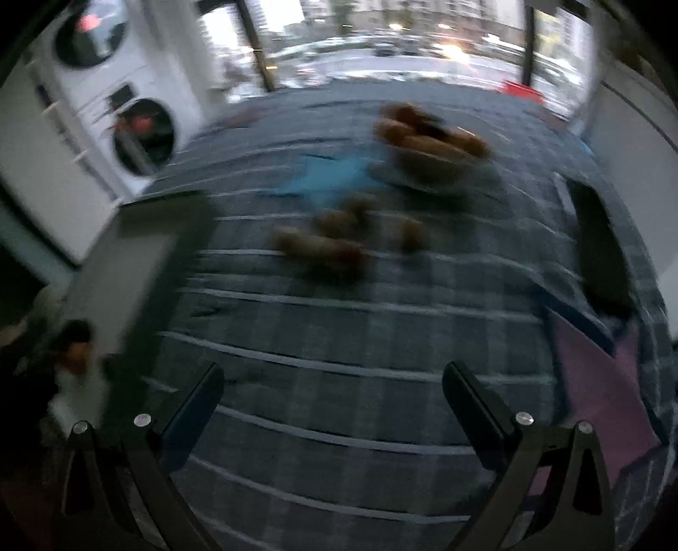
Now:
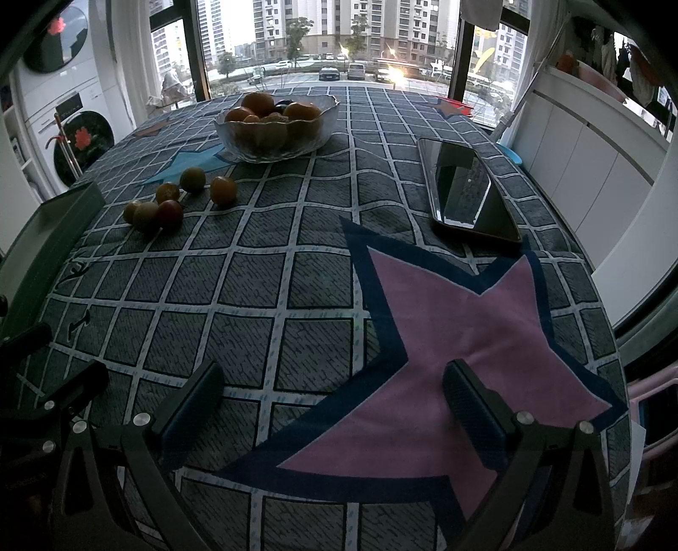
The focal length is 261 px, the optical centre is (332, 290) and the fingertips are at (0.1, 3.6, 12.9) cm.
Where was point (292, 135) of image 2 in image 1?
[462, 168]
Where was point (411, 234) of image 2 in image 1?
[575, 299]
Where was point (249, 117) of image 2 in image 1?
[413, 141]
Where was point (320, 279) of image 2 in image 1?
[521, 346]
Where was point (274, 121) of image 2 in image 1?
[456, 156]
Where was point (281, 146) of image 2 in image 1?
[449, 177]
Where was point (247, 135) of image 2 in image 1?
[417, 163]
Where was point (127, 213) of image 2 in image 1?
[280, 243]
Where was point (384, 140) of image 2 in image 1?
[524, 173]
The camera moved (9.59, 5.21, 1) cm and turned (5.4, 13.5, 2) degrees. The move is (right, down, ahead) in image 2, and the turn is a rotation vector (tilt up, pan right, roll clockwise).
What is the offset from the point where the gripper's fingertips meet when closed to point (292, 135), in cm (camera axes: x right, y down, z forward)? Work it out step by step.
In image 1: (462, 168)
Lens distortion: too large to triangulate
Estimated depth ≈ 19.4 cm
Right of the camera ≈ -3.4 cm
Down from the camera ≈ -13.2 cm
From the fingertips = (right, down, depth) − fingertips = (-3.4, -13.2, 19.4) − (0.1, 3.6, 12.9) = (-3.5, -16.8, 6.5) cm
Between the fingers? no
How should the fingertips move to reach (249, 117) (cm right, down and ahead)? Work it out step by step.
In image 1: (413, 141)
Lens distortion: too large to triangulate
Estimated depth ≈ 19.1 cm
Right of the camera ≈ -7.5 cm
Down from the camera ≈ -15.7 cm
From the fingertips = (right, down, depth) − fingertips = (-7.5, -15.7, 19.1) − (0.1, 3.6, 12.9) = (-7.6, -19.3, 6.2) cm
Between the fingers? no
